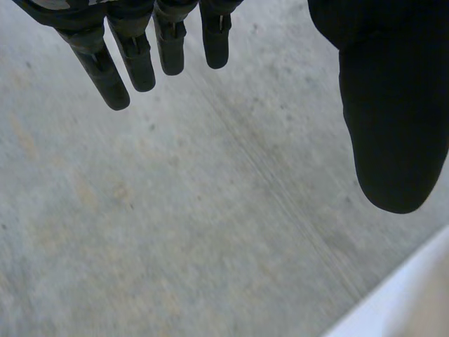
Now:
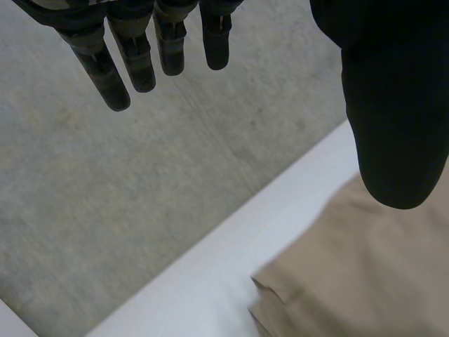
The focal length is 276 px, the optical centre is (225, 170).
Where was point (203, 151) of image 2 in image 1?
[283, 237]
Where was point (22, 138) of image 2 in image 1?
[71, 218]
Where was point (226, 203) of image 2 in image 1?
[319, 313]
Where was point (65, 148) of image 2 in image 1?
[116, 231]
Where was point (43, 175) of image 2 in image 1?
[86, 264]
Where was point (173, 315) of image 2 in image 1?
out of view
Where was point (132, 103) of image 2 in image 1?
[197, 177]
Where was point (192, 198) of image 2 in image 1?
[270, 304]
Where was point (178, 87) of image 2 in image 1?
[251, 157]
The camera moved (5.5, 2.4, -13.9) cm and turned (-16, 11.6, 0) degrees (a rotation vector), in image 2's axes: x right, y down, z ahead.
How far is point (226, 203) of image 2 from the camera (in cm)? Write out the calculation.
Same point in image 1: (319, 313)
Lens distortion: small
Corrected for the turn = (319, 313) rotated by (16, -11.6, 0) degrees = (254, 222)
Parallax in x = 254 − 226 = 28 px
Pixels from centre = 254 − 225 = 29 px
Depth = (focal length × move right − pixels from centre × move ahead) / parallax = (276 × 5.5 − 29 × (-13.9)) / 28 = (1518 − (-403.1)) / 28 = 1921.1 / 28 = 68.6 cm
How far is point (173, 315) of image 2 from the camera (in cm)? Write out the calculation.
Same point in image 1: out of view, so can't triangulate
Estimated depth ≈ 44.7 cm
